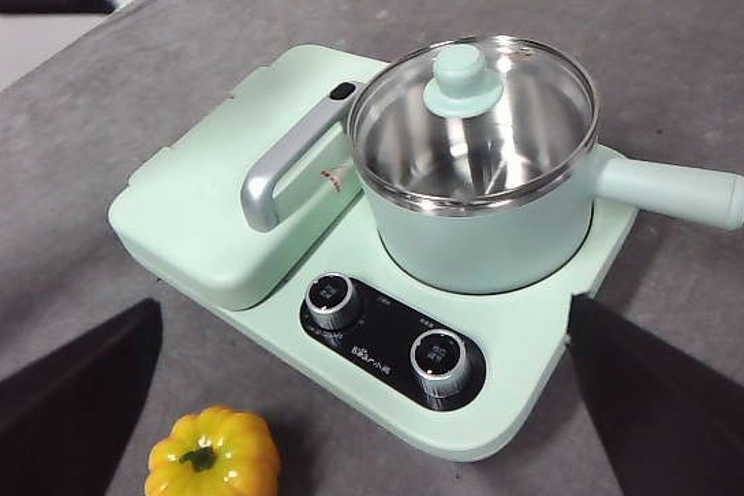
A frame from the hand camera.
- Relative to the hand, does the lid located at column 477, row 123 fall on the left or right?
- Right.
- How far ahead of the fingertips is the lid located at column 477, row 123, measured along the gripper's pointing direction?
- 27.7 cm.
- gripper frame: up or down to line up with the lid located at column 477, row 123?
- Down.
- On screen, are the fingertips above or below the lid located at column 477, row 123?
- Below.
